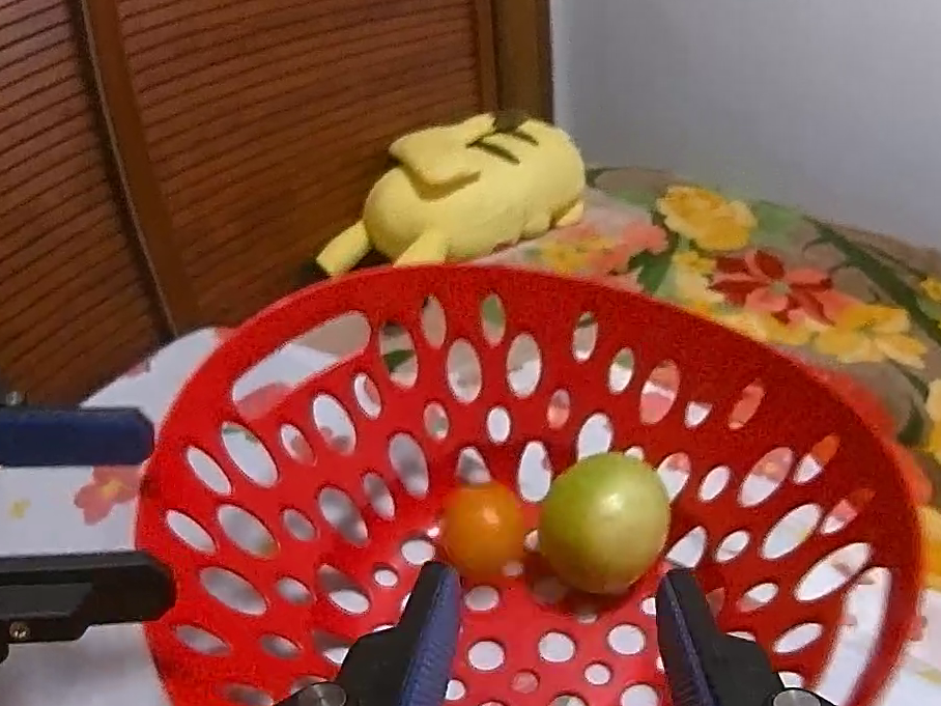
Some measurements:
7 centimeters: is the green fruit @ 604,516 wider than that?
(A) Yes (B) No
(B) No
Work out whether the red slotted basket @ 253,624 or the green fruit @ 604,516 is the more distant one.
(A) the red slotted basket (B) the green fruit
(B) the green fruit
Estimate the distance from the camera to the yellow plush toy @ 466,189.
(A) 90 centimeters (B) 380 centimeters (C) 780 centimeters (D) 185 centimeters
(A) 90 centimeters
